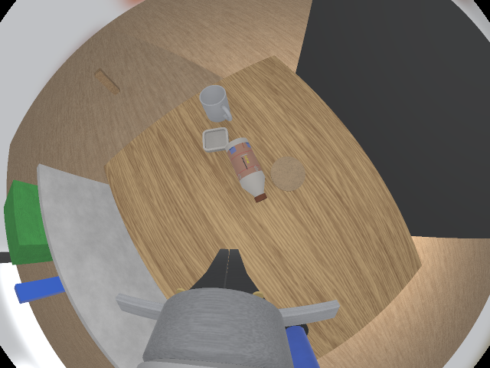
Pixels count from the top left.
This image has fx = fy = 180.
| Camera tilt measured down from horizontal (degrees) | 79 |
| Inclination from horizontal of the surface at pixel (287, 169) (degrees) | 0 |
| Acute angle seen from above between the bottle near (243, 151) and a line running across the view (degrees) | 66 |
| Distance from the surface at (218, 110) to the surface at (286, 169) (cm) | 24.4 |
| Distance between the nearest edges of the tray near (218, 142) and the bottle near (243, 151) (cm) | 0.9 |
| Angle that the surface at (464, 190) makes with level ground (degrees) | 90 |
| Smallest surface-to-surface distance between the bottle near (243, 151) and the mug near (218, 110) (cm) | 6.8 |
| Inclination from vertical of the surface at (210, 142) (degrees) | 90 |
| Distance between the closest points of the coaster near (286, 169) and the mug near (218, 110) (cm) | 16.5 |
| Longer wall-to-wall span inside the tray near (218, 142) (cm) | 6.2 |
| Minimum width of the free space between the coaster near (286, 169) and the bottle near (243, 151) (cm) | 2.6 |
